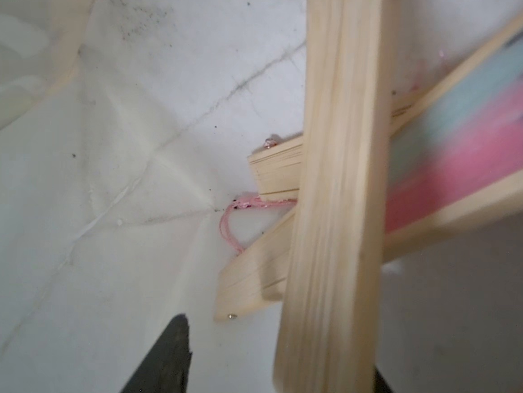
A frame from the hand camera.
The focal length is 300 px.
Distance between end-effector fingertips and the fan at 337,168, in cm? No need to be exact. approximately 5 centimeters
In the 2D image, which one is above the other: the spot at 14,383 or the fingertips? the fingertips
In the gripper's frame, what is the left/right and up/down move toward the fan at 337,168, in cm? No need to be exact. 2 centimeters right, 5 centimeters up
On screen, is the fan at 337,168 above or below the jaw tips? above
